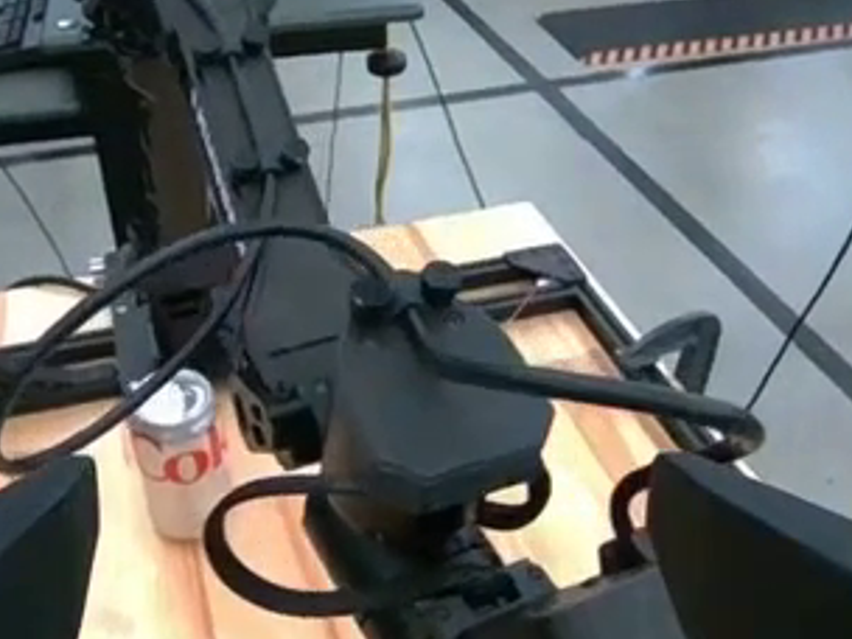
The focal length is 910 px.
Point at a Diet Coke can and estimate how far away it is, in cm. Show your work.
Position in the image: (177, 441)
Opposite edges: (137, 466), (225, 447)
Size in pixels = sqrt((225 - 137)^2 + (466 - 447)^2) = 90 px
Real size ≈ 6.2 cm
Depth = focal length * real size / size in pixels = 910 * 6.2 / 90 = 62.7 cm
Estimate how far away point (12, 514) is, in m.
0.087
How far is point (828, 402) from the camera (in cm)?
197.5
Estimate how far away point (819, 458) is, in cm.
184.7
